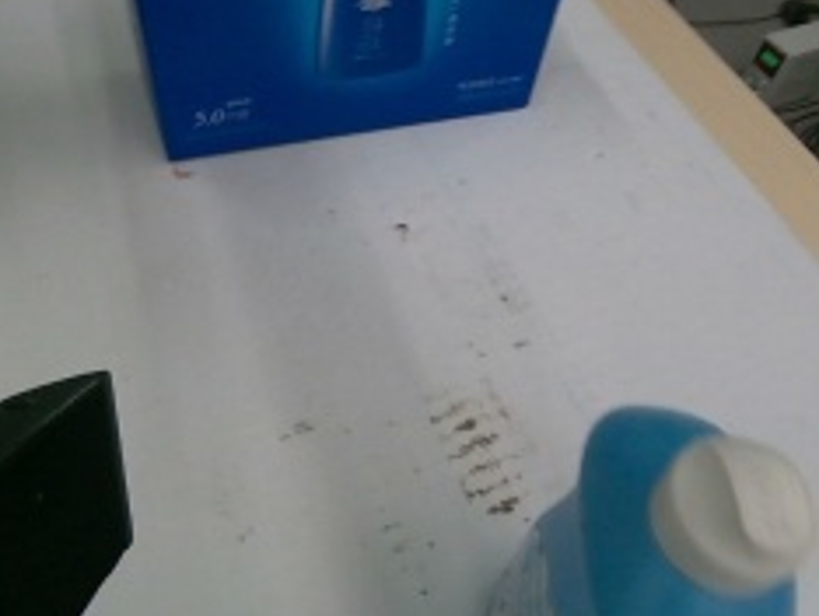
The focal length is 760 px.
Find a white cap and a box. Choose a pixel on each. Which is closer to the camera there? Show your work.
White cap: at (733, 516), depth ≈ 16.1 cm
Box: at (320, 33), depth ≈ 42.5 cm
Comparison: 16.1 < 42.5
Closer to the camera: white cap
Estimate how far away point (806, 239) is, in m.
0.497
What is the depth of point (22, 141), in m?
0.456
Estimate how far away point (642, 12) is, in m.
0.629
